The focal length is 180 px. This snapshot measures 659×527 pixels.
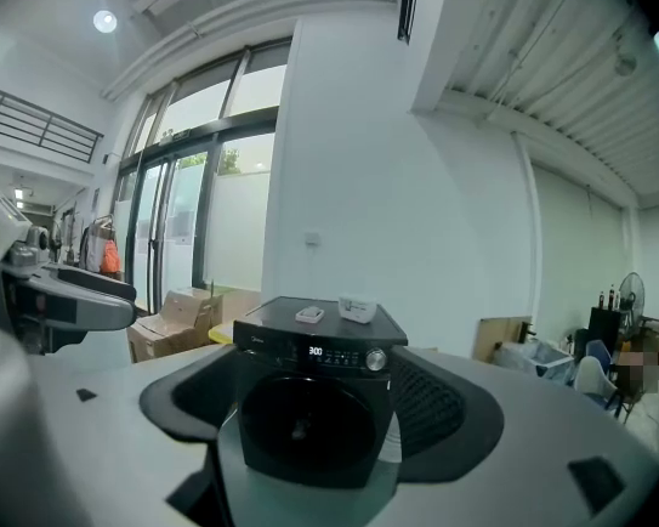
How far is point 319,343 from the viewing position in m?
0.55

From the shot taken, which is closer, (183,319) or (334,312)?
(334,312)

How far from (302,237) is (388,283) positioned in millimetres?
723

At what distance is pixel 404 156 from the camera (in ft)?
4.23

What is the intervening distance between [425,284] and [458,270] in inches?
11.37

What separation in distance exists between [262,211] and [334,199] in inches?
31.83

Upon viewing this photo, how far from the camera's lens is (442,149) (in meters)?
1.26

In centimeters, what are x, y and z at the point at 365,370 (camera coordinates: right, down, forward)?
(12.2, 34.3, 54.2)

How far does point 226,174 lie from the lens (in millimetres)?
1801

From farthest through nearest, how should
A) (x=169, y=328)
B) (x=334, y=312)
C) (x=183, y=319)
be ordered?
(x=183, y=319) → (x=169, y=328) → (x=334, y=312)

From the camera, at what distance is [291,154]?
1374mm

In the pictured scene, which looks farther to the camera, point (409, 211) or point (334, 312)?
point (409, 211)

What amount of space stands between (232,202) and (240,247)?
20.79 inches

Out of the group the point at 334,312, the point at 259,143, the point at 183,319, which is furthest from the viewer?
the point at 259,143

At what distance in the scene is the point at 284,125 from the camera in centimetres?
137.4

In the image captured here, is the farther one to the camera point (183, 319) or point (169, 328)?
point (183, 319)

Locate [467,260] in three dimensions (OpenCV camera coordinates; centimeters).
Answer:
(106.3, -1.7, 125.5)

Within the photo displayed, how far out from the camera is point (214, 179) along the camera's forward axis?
1.81 meters

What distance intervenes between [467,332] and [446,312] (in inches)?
10.96

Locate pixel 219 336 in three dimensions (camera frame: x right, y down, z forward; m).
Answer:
(-0.724, 0.500, 1.045)

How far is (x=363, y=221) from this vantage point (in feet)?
4.34

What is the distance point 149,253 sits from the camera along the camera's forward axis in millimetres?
1848

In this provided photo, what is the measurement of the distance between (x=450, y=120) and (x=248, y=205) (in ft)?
7.00
